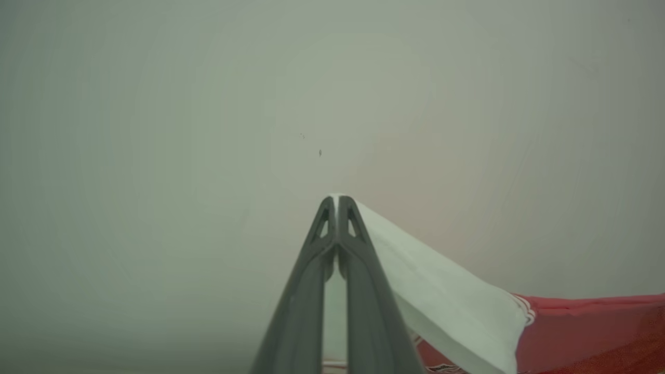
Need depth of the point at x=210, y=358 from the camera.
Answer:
0.382 metres or so.
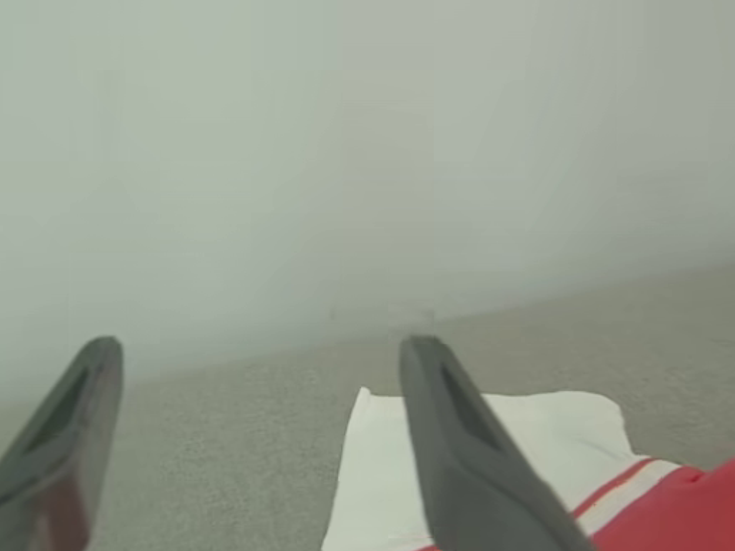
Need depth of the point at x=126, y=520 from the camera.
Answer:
0.289 metres or so.
